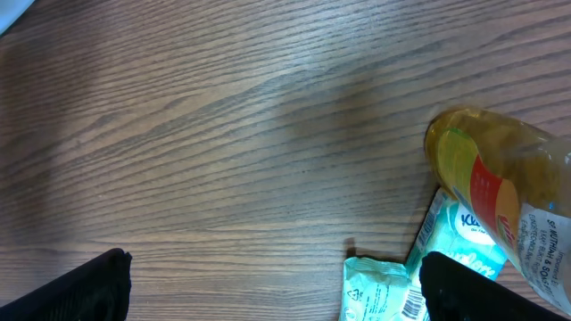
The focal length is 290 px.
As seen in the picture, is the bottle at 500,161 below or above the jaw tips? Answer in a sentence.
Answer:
In the picture, the bottle at 500,161 is above the jaw tips.
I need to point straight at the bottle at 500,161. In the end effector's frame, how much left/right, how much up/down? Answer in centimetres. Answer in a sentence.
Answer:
It's 8.7 centimetres to the right and 2.3 centimetres up in the gripper's frame.
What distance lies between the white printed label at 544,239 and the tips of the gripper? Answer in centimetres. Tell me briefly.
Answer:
Roughly 8.2 centimetres.
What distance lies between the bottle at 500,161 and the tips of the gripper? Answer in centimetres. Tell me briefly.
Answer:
Roughly 9.5 centimetres.
